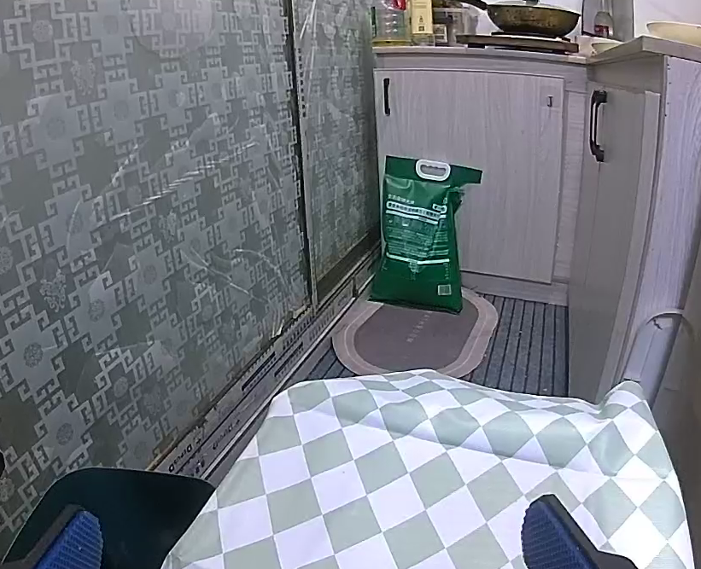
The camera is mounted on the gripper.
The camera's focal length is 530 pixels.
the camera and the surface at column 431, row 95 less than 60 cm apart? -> No
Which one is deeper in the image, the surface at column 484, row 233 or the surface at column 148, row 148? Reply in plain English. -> The farther one is the surface at column 484, row 233.
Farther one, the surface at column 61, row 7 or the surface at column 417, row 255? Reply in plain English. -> the surface at column 417, row 255
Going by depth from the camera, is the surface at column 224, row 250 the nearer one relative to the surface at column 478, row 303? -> Yes
